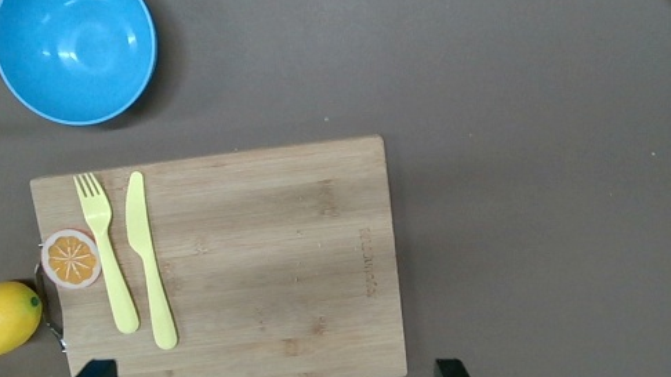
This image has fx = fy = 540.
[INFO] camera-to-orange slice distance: 50 centimetres
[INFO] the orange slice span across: 5 centimetres
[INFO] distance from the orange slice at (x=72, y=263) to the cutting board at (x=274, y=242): 19 centimetres
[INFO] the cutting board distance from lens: 50 centimetres
